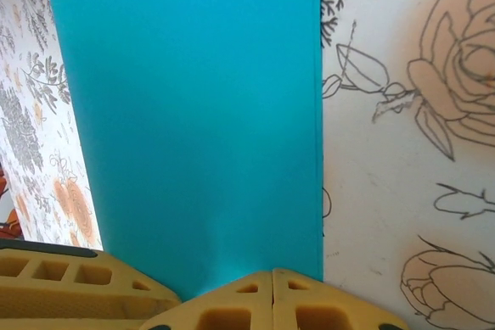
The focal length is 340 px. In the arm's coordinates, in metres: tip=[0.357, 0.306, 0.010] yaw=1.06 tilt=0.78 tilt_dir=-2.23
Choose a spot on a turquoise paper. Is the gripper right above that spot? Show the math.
Turquoise paper: at (193, 63)
Where the gripper would land: (277, 284)
Error right in the picture: about -0.022 m
Error up in the picture: about 0.060 m
Picture right, in the arm's axes = (cos(yaw), sin(yaw)) = (cos(1.06), sin(1.06)) = (0.489, 0.872)
Picture up, in the arm's axes = (-sin(yaw), cos(yaw)) = (-0.872, 0.489)
Move = error right * picture right + error up * picture up = -0.022 * (0.489, 0.872) + 0.060 * (-0.872, 0.489) = (-0.063, 0.010) m
New position = tip + move = (0.357, 0.306) + (-0.063, 0.010) = (0.294, 0.316) m
Distance to move = sqrt((-0.063)^2 + 0.010^2) = 0.064 m
Lined up (within 0.02 m)? 0.064 >= 0.02, so no
